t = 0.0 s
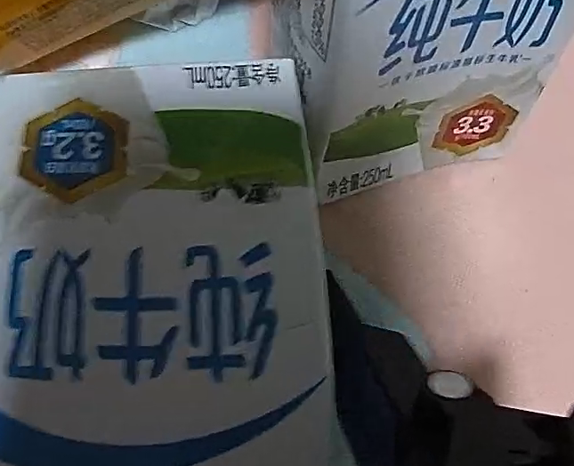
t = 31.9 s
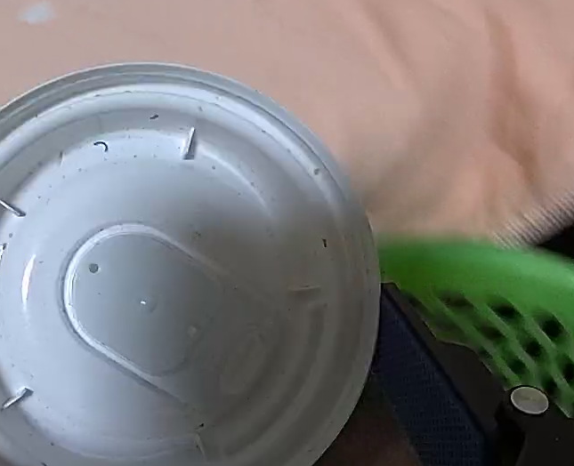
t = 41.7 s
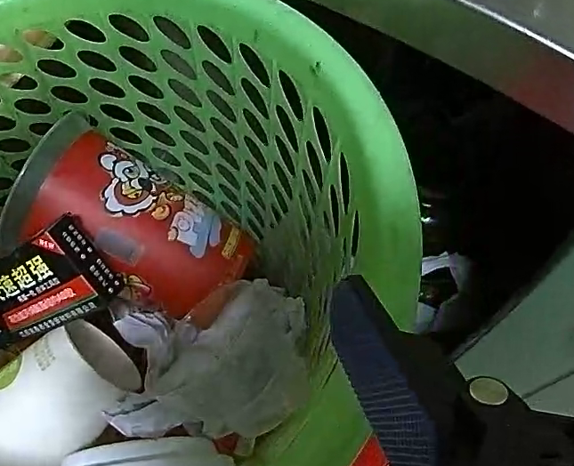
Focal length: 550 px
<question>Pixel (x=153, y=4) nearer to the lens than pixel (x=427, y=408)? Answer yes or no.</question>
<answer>no</answer>
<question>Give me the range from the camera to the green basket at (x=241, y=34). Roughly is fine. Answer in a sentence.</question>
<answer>It's roughly 22 cm from the lens.</answer>
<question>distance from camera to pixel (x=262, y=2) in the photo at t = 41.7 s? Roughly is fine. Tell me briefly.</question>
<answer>About 21 cm from the camera.</answer>
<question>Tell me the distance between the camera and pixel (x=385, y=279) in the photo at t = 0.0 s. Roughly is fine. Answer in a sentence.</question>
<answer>It's 14 cm away.</answer>
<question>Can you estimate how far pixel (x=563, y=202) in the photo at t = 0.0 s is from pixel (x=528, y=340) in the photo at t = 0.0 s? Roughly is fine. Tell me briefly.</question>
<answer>Just about 4 cm.</answer>
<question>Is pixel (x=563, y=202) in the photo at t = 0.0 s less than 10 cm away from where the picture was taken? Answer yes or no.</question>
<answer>no</answer>
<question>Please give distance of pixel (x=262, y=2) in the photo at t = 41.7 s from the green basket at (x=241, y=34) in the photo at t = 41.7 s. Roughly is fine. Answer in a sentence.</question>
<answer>It comes to 2 cm.</answer>
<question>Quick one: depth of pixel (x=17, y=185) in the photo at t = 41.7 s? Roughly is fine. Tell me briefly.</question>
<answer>Estimated at 23 cm.</answer>
